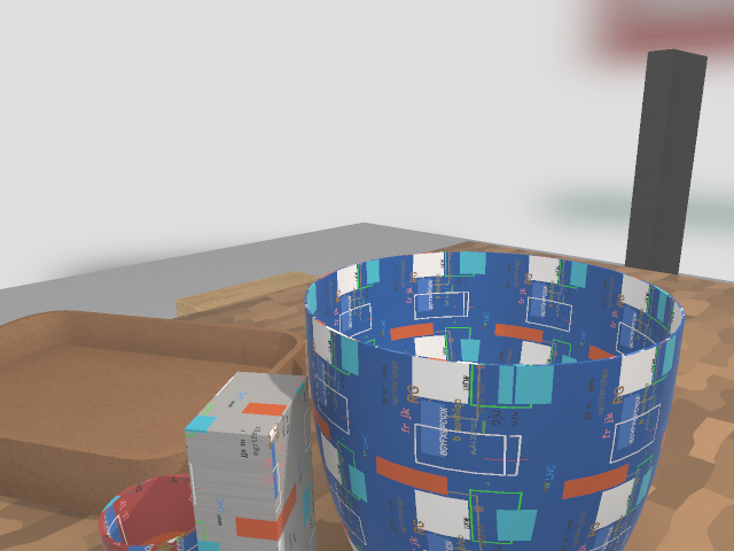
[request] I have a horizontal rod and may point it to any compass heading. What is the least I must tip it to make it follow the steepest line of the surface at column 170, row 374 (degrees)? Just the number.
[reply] 0
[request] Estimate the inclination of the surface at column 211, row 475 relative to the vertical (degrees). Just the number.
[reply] 0
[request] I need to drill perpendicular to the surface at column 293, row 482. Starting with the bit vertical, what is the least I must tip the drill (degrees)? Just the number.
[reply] 90
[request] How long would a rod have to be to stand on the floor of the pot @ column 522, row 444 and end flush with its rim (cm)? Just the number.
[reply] 16
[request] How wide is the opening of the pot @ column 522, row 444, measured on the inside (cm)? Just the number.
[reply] 22
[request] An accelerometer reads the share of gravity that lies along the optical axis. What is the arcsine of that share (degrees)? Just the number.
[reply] 15
